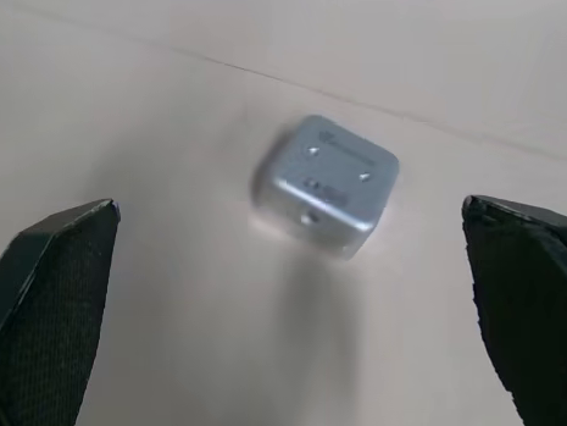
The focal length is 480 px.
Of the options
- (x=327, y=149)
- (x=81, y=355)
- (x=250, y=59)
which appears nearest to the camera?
(x=81, y=355)

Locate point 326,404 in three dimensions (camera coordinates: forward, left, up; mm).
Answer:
(152, -13, -58)

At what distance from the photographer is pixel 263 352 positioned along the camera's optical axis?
0.157m

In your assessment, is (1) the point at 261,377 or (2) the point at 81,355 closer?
(2) the point at 81,355

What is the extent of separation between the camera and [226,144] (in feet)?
0.675

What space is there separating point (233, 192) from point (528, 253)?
128 mm

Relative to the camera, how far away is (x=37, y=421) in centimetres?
6.3

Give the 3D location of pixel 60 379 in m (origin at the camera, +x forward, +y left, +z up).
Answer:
(0.069, 0.032, -0.024)

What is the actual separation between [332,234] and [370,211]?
18 millimetres

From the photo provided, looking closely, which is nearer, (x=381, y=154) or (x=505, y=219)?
(x=505, y=219)

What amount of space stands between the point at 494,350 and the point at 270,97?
16.7cm

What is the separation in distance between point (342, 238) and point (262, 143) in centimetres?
5.6

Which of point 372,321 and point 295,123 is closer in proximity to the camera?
point 372,321

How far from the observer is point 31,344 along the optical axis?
0.202ft

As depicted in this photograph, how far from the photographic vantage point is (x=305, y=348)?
6.40 inches

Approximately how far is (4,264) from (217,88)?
0.172 m

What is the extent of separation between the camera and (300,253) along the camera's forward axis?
0.185 metres

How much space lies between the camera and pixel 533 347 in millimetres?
78

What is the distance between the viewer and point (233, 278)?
169 millimetres

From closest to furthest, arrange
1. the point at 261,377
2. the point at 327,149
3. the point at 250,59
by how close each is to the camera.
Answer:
the point at 261,377 → the point at 327,149 → the point at 250,59

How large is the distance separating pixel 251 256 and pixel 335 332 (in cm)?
3.9

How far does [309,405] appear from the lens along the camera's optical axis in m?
0.151

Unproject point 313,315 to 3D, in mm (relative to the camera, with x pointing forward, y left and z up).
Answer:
(171, -10, -35)
